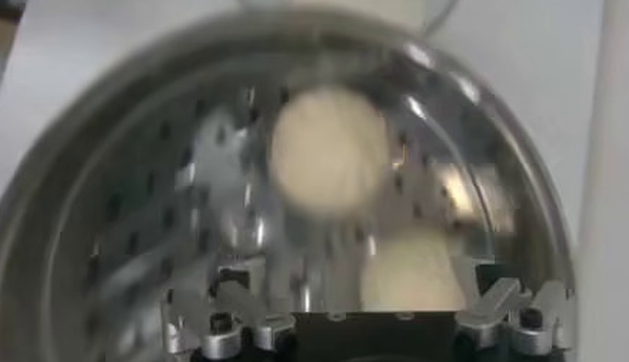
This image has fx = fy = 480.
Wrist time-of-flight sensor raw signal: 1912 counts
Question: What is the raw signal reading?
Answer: The raw signal reading is 1912 counts.

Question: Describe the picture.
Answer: A blurry view from above a gripper shows pale, round bun-like items in a shiny metal container with a perforated base, on a light surface.

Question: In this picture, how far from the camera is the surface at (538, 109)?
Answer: 48.0 cm.

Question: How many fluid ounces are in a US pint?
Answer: 16 fluid ounces

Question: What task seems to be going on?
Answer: Handling buns in a steamer

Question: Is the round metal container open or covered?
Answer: Open

